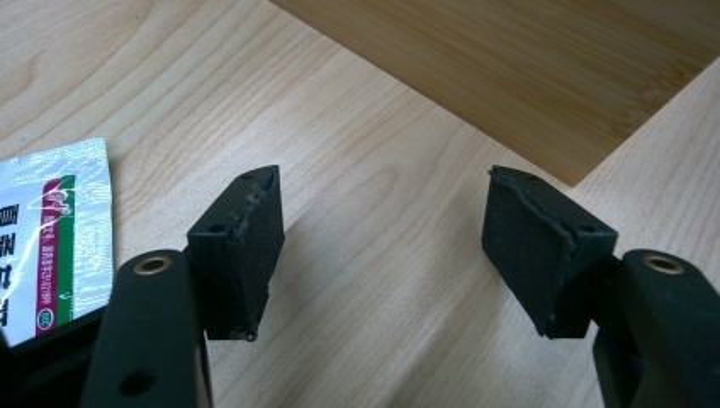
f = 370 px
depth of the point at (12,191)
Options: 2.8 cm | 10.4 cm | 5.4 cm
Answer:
10.4 cm
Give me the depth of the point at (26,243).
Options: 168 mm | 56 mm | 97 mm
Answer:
97 mm
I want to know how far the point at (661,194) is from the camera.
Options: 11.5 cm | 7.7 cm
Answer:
11.5 cm
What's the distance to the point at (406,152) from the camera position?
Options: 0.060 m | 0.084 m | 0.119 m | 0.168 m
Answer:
0.119 m
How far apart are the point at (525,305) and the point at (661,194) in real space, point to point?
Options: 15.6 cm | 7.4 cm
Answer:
7.4 cm
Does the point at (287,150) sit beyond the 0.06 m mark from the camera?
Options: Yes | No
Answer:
Yes
